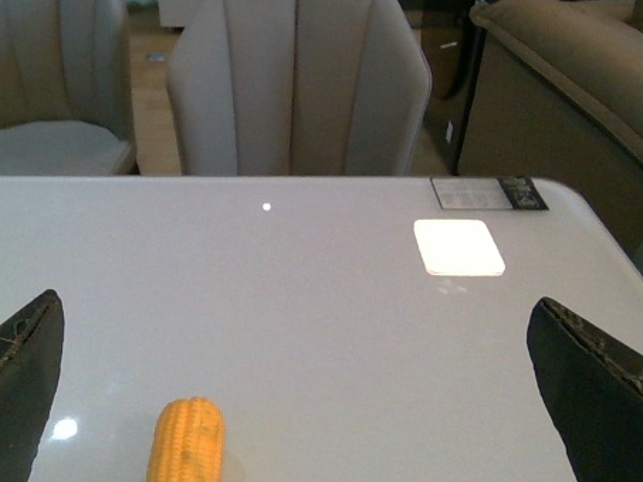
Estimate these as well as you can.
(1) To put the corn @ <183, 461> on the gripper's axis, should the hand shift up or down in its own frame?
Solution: Down.
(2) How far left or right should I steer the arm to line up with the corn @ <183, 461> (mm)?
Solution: Left: 51 mm.
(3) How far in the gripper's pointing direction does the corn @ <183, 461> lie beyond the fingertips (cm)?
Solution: 15.5 cm.
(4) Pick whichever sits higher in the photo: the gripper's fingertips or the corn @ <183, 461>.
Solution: The gripper's fingertips.
